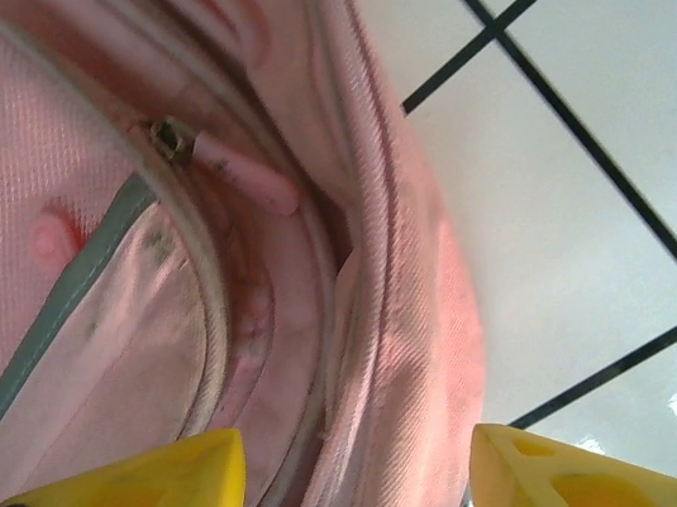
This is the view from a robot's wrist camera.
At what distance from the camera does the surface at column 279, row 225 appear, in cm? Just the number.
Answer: 13.0
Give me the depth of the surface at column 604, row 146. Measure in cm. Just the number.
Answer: 13.8
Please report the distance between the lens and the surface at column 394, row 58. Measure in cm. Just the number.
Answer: 15.2
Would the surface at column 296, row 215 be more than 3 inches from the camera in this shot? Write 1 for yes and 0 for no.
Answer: 1
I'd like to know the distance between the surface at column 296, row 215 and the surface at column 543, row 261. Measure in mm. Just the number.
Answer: 74
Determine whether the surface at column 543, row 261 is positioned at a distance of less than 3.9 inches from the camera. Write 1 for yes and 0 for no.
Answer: 0
